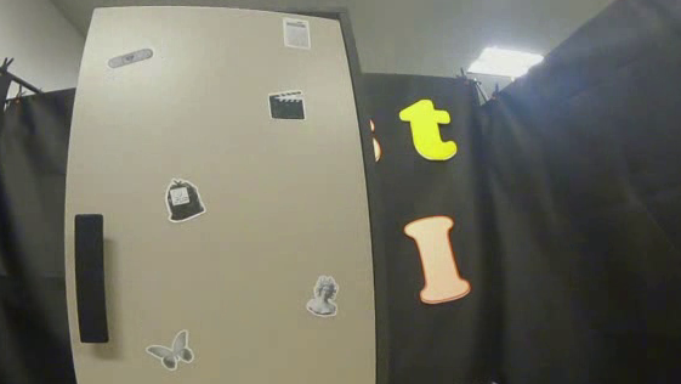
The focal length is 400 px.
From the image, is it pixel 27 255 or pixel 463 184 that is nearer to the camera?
pixel 27 255

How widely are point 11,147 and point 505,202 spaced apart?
1.686m

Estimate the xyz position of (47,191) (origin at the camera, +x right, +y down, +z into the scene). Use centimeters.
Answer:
(-85.8, -2.9, 95.4)

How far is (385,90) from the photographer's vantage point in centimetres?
156.1

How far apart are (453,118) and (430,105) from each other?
109 millimetres

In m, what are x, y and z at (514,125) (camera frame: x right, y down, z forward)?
(0.654, -0.295, 1.377)

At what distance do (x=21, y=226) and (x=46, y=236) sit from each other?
0.093m

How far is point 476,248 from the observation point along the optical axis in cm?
132.4

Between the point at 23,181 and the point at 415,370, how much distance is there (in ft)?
4.673

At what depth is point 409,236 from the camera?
1335mm

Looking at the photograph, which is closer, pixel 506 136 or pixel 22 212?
pixel 22 212

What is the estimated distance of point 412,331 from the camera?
3.970 ft

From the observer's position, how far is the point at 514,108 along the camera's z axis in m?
1.390

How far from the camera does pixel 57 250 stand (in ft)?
2.907

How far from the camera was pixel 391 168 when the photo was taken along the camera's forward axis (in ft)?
4.705

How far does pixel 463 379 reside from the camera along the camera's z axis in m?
1.146
